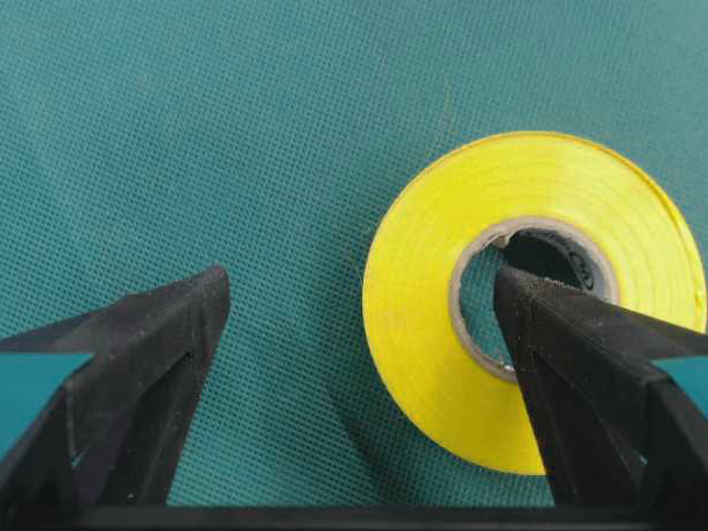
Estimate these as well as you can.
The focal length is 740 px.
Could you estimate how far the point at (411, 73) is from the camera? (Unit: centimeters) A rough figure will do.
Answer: around 19 centimeters
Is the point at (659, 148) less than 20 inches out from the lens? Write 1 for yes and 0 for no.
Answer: 1
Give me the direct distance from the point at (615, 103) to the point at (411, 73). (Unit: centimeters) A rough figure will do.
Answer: around 5 centimeters
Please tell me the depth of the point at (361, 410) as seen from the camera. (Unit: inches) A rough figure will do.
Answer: around 7 inches
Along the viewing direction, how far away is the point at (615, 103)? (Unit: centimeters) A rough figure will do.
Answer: around 19 centimeters
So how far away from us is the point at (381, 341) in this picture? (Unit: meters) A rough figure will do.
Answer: around 0.16 meters
